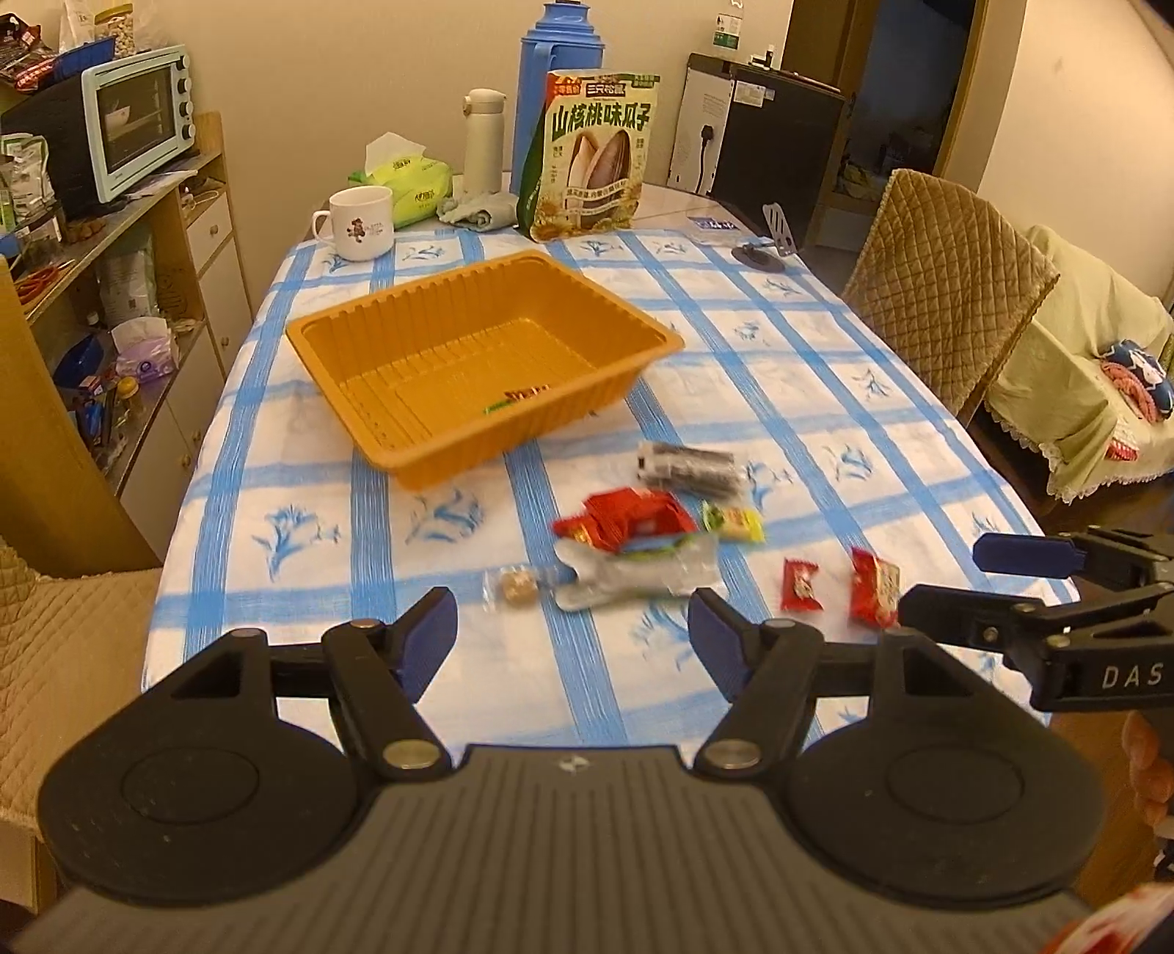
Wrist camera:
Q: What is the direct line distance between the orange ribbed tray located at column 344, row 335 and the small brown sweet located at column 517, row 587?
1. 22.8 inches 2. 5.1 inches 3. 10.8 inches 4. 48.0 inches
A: 3
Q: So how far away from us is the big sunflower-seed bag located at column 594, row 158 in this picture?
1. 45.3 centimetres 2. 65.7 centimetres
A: 2
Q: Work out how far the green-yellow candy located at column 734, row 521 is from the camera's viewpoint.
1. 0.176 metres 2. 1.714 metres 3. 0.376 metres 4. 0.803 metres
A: 3
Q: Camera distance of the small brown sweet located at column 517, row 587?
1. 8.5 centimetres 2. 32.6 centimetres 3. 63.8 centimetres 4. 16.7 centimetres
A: 2
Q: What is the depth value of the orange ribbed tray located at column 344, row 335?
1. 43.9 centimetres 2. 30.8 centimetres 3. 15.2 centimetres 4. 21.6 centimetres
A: 1
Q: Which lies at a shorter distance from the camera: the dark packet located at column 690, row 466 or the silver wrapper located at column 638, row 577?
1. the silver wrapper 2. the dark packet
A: 1
